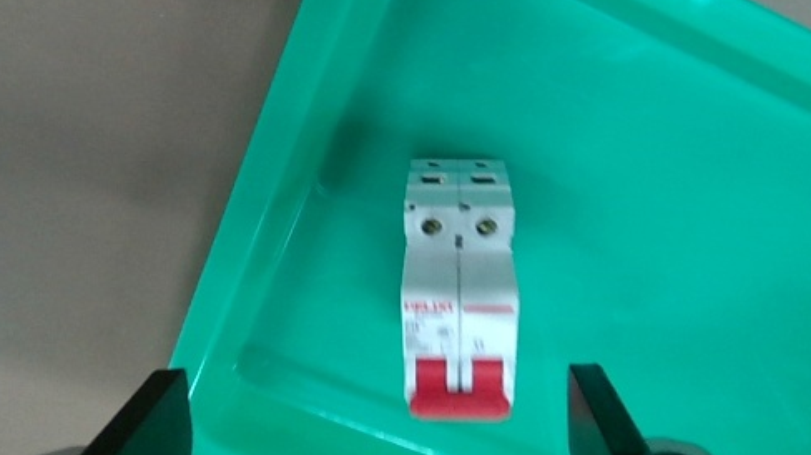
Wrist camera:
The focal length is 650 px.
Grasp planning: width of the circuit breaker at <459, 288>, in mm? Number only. 34
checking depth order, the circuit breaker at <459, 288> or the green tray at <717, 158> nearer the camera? circuit breaker
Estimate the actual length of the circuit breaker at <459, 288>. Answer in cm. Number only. 8.8
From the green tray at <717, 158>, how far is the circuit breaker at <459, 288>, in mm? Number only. 115
